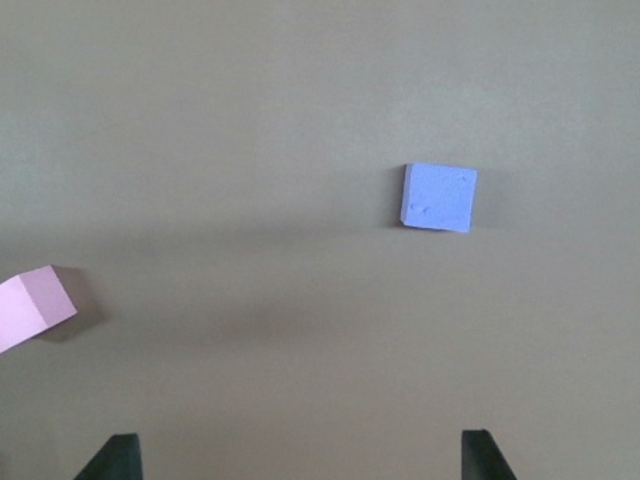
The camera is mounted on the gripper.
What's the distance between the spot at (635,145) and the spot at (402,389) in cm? 34.9 centimetres
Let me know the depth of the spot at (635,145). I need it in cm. 54.1 centimetres
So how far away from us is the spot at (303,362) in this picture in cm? 58.9 centimetres
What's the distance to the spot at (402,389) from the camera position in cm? 58.6 centimetres
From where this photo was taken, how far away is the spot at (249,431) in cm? 60.2 centimetres
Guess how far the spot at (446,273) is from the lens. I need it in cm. 56.8 centimetres
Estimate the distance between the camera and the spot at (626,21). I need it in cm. 52.7 centimetres
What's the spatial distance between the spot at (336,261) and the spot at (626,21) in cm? 37.7 centimetres
